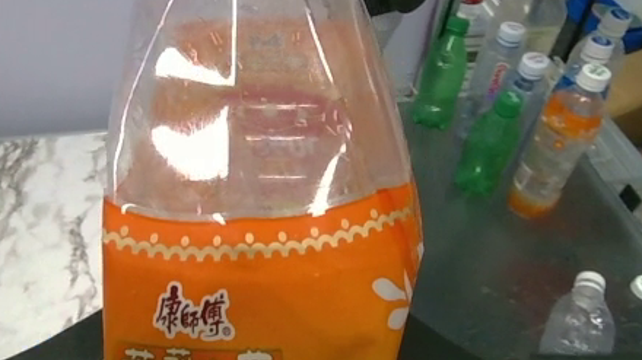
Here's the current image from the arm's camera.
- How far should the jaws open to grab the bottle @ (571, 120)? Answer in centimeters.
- My estimate is 6.2cm.
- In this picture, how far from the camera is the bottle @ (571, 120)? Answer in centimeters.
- Estimated at 64.3cm.
